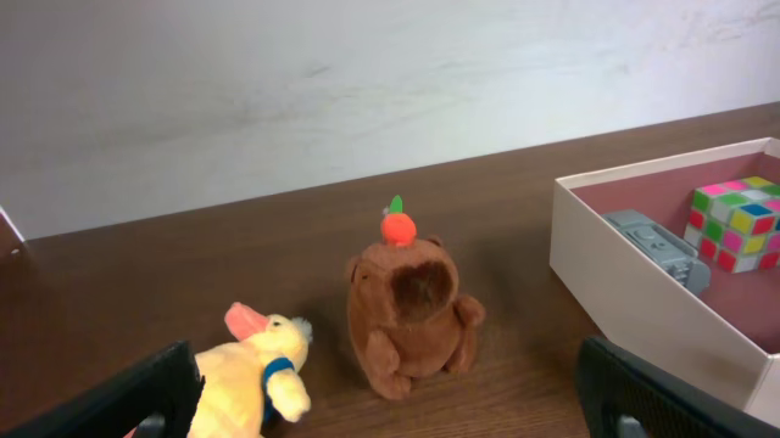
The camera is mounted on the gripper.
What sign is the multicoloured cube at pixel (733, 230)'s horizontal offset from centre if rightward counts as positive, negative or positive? positive
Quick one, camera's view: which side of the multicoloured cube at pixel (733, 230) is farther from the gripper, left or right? right
